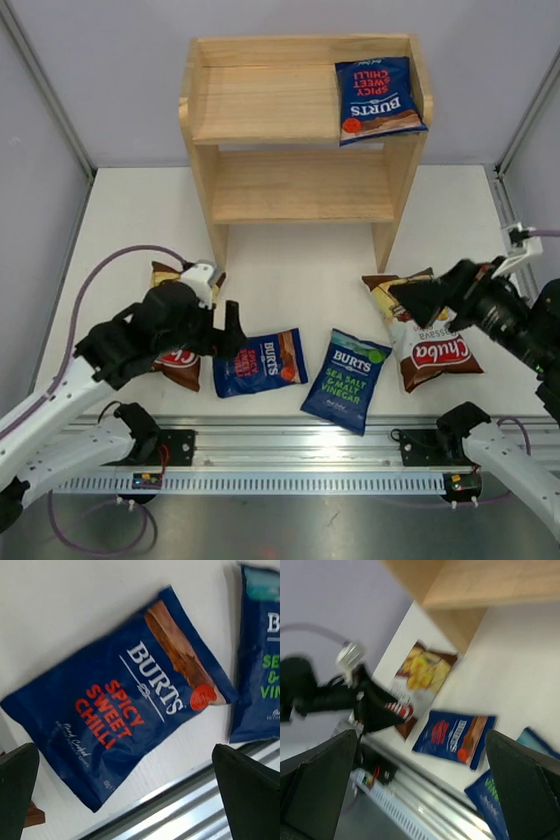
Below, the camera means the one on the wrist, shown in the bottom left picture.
### How far does the arm still need to advance before the fingertips are even with the chilli bag at (122, 697), in metres? Number only.
0.106

### Sideways distance, fingertips to the chilli bag at (122, 697), in metres? Number only. Count right as positive.
-0.007

